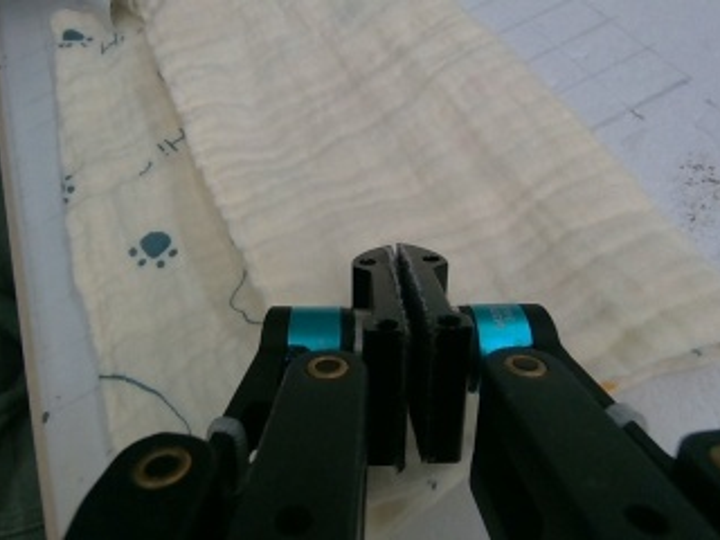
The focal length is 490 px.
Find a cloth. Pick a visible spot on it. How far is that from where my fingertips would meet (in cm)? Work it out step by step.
Where the fingertips would meet: pixel (382, 298), depth ≈ 11.2 cm
Cloth: pixel (374, 131), depth ≈ 18.1 cm
Forward = object depth - fingertip depth = 18.1 - 11.2 = 6.9 cm
Right of the fingertips ≈ 0.3 cm
Down from the fingertips ≈ -5.7 cm
Straight-line distance = √(forward² + right² + down²) = √(6.9² + 0.3² + (-5.7)²) = 9.0 cm
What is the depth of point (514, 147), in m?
0.166
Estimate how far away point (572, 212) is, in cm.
15.0
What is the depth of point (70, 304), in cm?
16.9
